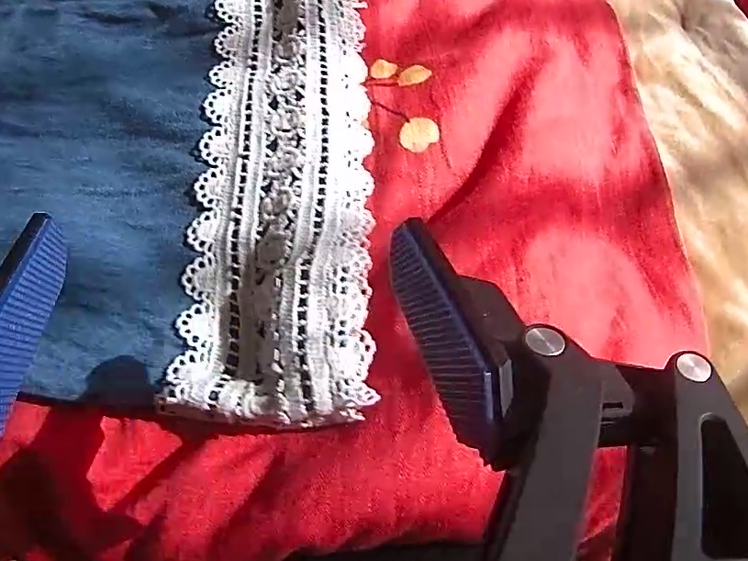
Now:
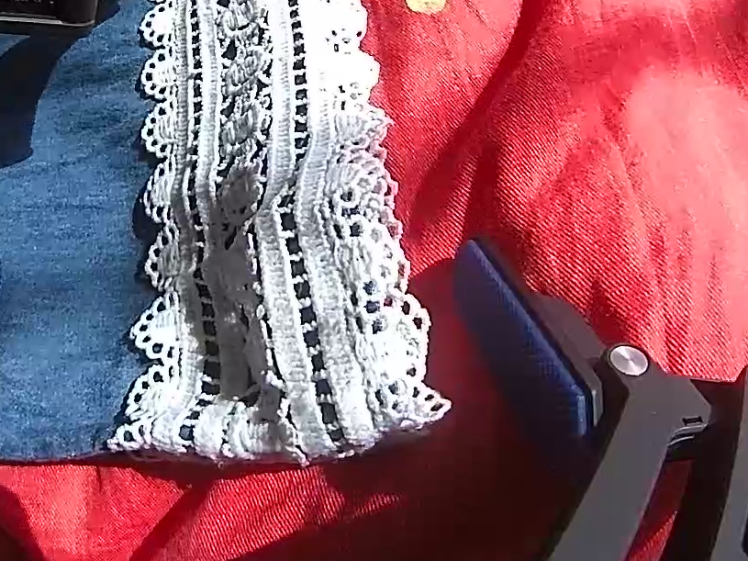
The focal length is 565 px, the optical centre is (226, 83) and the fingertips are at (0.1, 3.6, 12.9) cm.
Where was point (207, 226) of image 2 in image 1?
[243, 266]
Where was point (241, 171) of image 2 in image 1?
[276, 236]
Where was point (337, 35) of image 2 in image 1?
[351, 154]
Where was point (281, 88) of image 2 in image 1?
[308, 184]
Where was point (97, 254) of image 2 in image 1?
[146, 263]
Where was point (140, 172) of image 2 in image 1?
[188, 212]
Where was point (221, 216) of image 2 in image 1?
[255, 262]
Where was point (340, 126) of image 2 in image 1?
[344, 219]
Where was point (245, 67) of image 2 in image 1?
[283, 161]
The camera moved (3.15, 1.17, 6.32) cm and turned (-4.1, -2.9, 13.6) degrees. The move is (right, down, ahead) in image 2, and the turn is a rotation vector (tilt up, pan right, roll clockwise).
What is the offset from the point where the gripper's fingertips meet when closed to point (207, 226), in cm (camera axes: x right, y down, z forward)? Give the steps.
Same point in image 1: (243, 266)
Lens distortion: small
With the camera's turn undone = (243, 266) rotated by (4.1, 2.9, -13.6) degrees = (308, 211)
Shift in x = 308 - 207 = 101 px
Pixels from centre = 308 - 226 = 82 px
Depth = (focal length · move right - pixels from centre · move ahead) / shift = (565 · 3.15 - 82 · 6.32) / 101 = (1779.75 - 518.24) / 101 = 1261.51 / 101 = 12.5 cm
Right of the camera = (x - centre x) · depth / focal length = (207 - 226) · 12.5 / 565 = -0.4 cm
Down from the camera = (y - centre y) · depth / focal length = (226 - 83) · 12.5 / 565 = 3.2 cm
From the fingertips = (right, down, depth) - fingertips = (-0.4, 3.2, 12.5) - (0.1, 3.6, 12.9) = (-0.5, -0.4, -0.4) cm
Would the fingertips close on that exact spot? yes
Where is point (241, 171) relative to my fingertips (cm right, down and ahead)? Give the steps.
Same point in image 1: (276, 236)
Lens distortion: small
With the camera's turn undone = (276, 236) rotated by (4.1, 2.9, -13.6) degrees = (333, 176)
Shift in x = 333 - 241 = 92 px
Pixels from centre = 333 - 226 = 107 px
Depth = (focal length · move right - pixels from centre · move ahead) / shift = (565 · 3.15 - 107 · 6.32) / 92 = (1779.75 - 676.24) / 92 = 1103.51 / 92 = 12.0 cm
Right of the camera = (x - centre x) · depth / focal length = (241 - 226) · 12.0 / 565 = 0.3 cm
Down from the camera = (y - centre y) · depth / focal length = (171 - 83) · 12.0 / 565 = 1.9 cm
From the fingertips = (right, down, depth) - fingertips = (0.3, 1.9, 12.0) - (0.1, 3.6, 12.9) = (0.2, -1.7, -0.9) cm
Would the fingertips close on that exact spot? no
